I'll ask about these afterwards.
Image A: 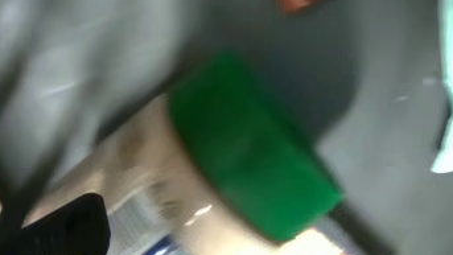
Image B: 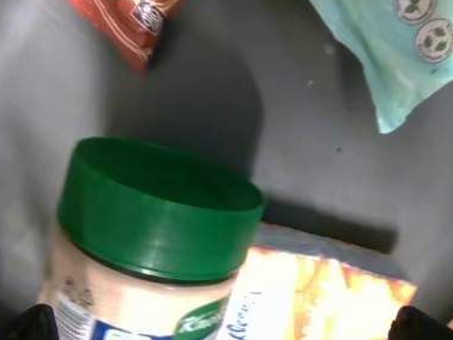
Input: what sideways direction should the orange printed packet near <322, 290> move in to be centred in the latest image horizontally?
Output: left
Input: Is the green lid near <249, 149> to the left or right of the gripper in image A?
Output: left
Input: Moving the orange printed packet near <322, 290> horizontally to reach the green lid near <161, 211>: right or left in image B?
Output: left
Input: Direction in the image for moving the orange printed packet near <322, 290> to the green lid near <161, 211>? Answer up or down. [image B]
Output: up
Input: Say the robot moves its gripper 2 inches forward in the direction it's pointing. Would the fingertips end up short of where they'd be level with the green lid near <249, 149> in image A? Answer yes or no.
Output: no
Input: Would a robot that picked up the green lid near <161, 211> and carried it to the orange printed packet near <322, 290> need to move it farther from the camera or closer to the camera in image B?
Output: farther
